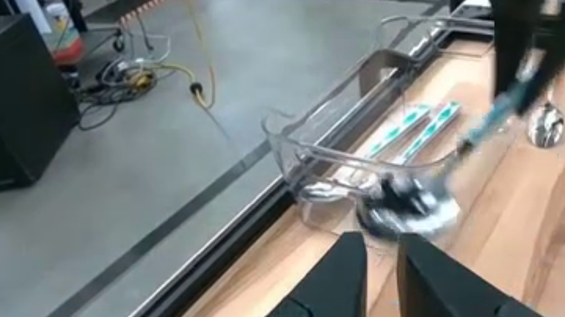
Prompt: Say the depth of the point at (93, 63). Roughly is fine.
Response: ~130 in

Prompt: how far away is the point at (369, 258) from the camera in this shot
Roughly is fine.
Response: ~17 in

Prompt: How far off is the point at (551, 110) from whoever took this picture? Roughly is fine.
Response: ~20 in

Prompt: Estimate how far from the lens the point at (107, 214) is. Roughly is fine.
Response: ~80 in

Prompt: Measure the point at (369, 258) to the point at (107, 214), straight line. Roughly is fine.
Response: ~70 in

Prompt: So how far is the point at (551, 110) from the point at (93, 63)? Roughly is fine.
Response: ~125 in

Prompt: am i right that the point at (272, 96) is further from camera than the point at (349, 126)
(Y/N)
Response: Y

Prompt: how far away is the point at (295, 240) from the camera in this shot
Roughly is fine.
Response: ~18 in

